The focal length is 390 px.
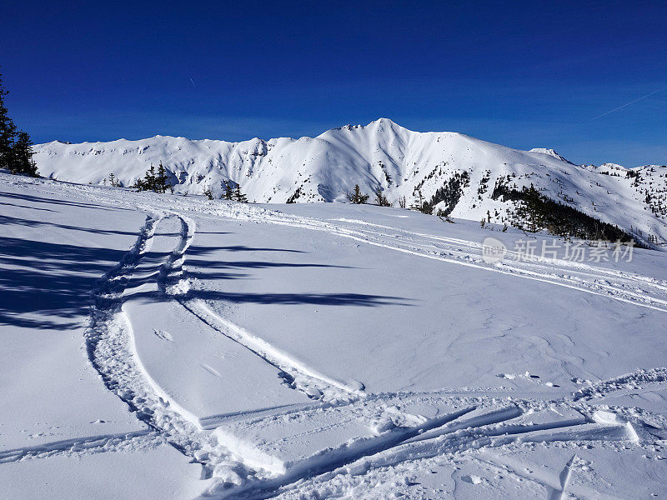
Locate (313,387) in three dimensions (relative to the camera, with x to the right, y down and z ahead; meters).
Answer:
(-0.23, 1.57, 4.47)

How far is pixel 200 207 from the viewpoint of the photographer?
2005cm

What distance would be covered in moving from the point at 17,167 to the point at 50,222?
122ft

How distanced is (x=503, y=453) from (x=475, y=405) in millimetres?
780

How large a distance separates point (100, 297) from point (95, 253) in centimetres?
325

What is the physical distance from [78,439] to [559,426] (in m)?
4.49

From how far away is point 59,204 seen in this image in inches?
633

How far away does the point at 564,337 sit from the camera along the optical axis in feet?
21.1

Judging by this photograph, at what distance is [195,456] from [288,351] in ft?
7.33

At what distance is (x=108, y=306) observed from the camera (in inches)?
257

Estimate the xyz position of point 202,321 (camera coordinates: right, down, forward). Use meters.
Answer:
(-2.08, 1.13, 6.18)

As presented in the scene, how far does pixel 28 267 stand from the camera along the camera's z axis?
7715 millimetres

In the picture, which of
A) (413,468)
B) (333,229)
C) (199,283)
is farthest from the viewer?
(333,229)

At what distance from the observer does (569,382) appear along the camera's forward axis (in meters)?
4.96

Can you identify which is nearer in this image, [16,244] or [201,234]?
[16,244]

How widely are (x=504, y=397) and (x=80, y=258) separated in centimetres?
903

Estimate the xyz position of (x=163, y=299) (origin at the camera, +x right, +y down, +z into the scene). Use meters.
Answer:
(-3.03, 0.89, 6.97)

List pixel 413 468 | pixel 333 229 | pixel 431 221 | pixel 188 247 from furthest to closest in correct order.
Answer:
pixel 431 221 > pixel 333 229 > pixel 188 247 > pixel 413 468

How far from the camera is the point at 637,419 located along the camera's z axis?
416 cm

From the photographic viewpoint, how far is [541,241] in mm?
16156

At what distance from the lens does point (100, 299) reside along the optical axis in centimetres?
678

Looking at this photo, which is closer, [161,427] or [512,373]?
[161,427]
